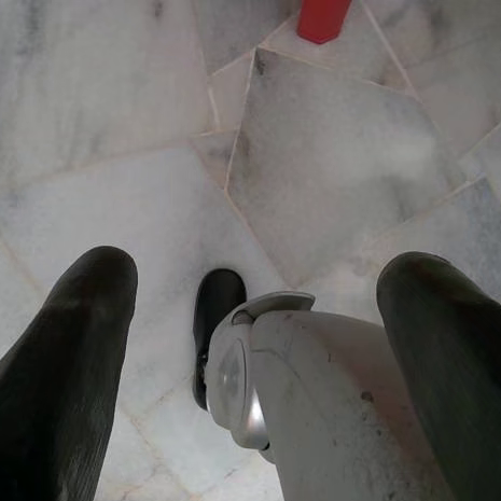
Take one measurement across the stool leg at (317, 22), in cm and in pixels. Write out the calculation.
True size ≈ 6.2 cm
Opposite edges: (297, 22), (344, 22)
Size in pixels = 344 − 297 = 47 px
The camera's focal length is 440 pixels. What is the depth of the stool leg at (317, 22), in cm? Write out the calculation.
Distance = focal length × true size / size in pixels = 440 × 6.2 / 47 = 58.0 cm
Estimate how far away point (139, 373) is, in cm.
62.0
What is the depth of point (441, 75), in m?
0.643
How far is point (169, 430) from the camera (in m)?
0.624
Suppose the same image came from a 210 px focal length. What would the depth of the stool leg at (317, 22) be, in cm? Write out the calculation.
Distance = focal length × true size / size in pixels = 210 × 6.2 / 47 = 27.7 cm
